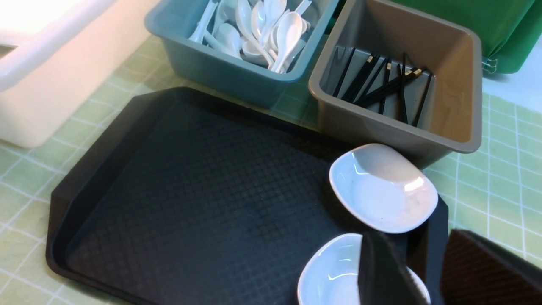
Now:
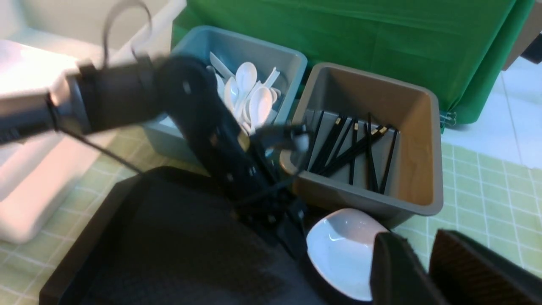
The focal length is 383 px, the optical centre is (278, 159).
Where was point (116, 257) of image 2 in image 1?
[131, 170]
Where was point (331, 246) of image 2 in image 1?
[355, 180]
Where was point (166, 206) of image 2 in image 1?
[184, 127]
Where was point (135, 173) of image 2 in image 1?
[154, 90]
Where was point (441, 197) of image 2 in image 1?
[479, 137]
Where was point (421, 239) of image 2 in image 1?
[450, 183]
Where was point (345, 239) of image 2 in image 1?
[371, 175]
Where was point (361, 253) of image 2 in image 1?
[386, 190]
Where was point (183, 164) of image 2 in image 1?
[203, 88]
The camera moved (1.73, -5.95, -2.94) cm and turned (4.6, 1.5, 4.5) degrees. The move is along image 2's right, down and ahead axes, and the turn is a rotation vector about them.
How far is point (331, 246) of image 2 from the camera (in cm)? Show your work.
Same point in image 1: (355, 180)
Lens distortion: small
Corrected for the turn = (355, 180) rotated by (-4.6, -1.5, -4.5) degrees = (348, 205)
Parallax in y = 205 − 246 = -41 px
Pixels from centre = 205 − 159 = 46 px
Depth = (focal length × move down − pixels from centre × move ahead) / parallax = (383 × (-5.95) − 46 × (-2.94)) / (-41) = (-2278.85 − (-135.24)) / (-41) = -2143.61 / (-41) = 52.3 cm
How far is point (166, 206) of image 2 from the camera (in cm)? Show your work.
Same point in image 1: (184, 127)
Lens distortion: small
Corrected for the turn = (184, 127) rotated by (-4.6, -1.5, -4.5) degrees = (173, 166)
Parallax in y = 166 − 206 = -40 px
Pixels from centre = 166 − 159 = 7 px
Depth = (focal length × move down − pixels from centre × move ahead) / parallax = (383 × (-5.95) − 7 × (-2.94)) / (-40) = (-2278.85 − (-20.58)) / (-40) = -2258.27 / (-40) = 56.5 cm
